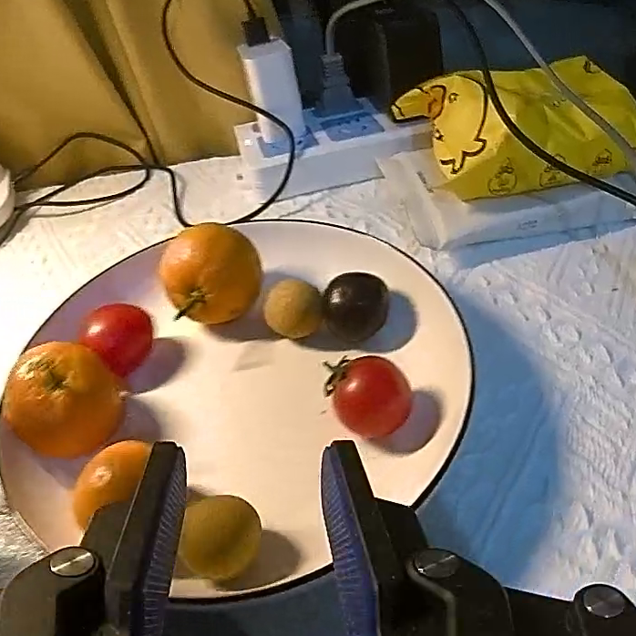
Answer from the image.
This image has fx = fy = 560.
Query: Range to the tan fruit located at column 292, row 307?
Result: 0.221 m
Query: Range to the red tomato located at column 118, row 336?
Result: 0.225 m
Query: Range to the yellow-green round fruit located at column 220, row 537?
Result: 0.147 m
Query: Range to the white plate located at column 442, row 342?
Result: 0.194 m
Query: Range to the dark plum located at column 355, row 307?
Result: 0.214 m
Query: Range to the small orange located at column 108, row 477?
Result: 0.163 m
